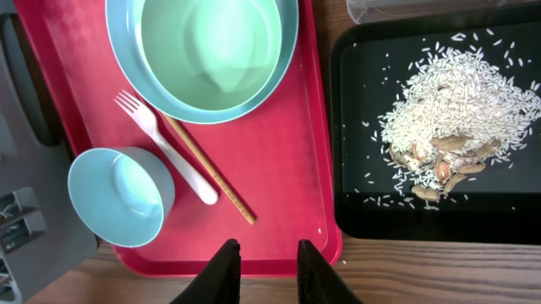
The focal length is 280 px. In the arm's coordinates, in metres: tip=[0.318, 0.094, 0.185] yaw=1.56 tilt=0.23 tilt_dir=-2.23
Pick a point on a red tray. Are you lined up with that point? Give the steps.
Red tray: pixel (287, 152)
Where the gripper would land: (304, 131)
Offset right in the image ≈ -0.017 m
Offset up in the image ≈ -0.023 m
Image right, in the arm's axes = (cos(yaw), sin(yaw)) = (cos(1.56), sin(1.56)) = (0.011, 1.000)
Image up, in the arm's axes = (-sin(yaw), cos(yaw)) = (-1.000, 0.011)
Move = offset right * image right + offset up * image up = -0.017 * (0.011, 1.000) + (-0.023) * (-1.000, 0.011) = (0.023, -0.017) m
Target = tip + move = (0.318, 0.094) + (0.023, -0.017) = (0.341, 0.077) m
Length of the move = sqrt(0.023^2 + (-0.017)^2) = 0.029 m
Lined up (within 0.02 m)? 0.029 >= 0.02, so no
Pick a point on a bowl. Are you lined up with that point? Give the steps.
Bowl: pixel (118, 194)
Where the gripper would land: (304, 131)
Offset right in the image ≈ -0.233 m
Offset up in the image ≈ -0.093 m
Image right, in the arm's axes = (cos(yaw), sin(yaw)) = (cos(1.56), sin(1.56)) = (0.011, 1.000)
Image up, in the arm's axes = (-sin(yaw), cos(yaw)) = (-1.000, 0.011)
Move = offset right * image right + offset up * image up = -0.233 * (0.011, 1.000) + (-0.093) * (-1.000, 0.011) = (0.090, -0.234) m
Target = tip + move = (0.318, 0.094) + (0.090, -0.234) = (0.408, -0.140) m
Length of the move = sqrt(0.090^2 + (-0.234)^2) = 0.251 m
Lined up (within 0.02 m)? 0.251 >= 0.02, so no
